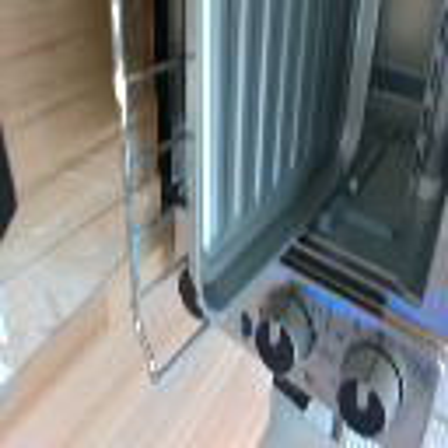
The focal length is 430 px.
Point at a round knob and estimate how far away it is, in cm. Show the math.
Location: (285, 334)
Opposite edges: (260, 332), (309, 332)
Span in the image = 309 − 260 = 49 px
Actual span ≈ 3.1 cm
Depth = focal length × actual span ÷ span in the image = 430 × 3.1 ÷ 49 = 27.2 cm
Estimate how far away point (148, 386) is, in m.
0.385
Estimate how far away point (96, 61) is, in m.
0.264
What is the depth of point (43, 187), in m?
0.251
